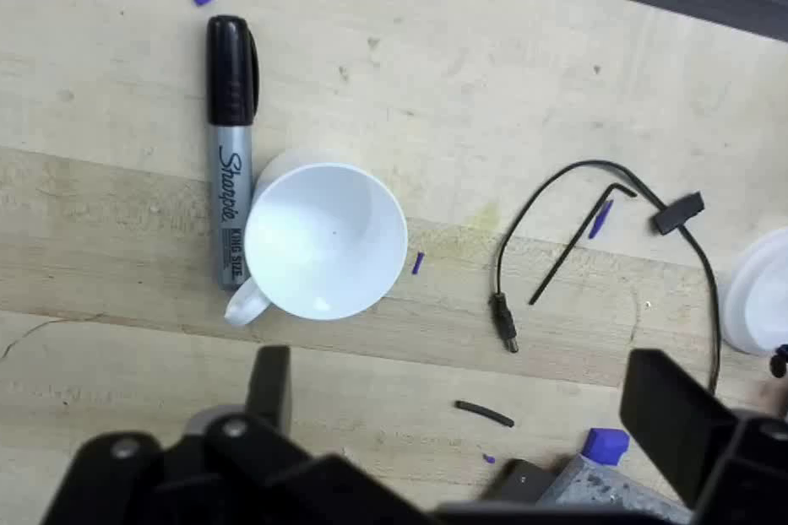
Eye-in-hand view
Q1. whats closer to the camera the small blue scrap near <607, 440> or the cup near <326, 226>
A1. The cup

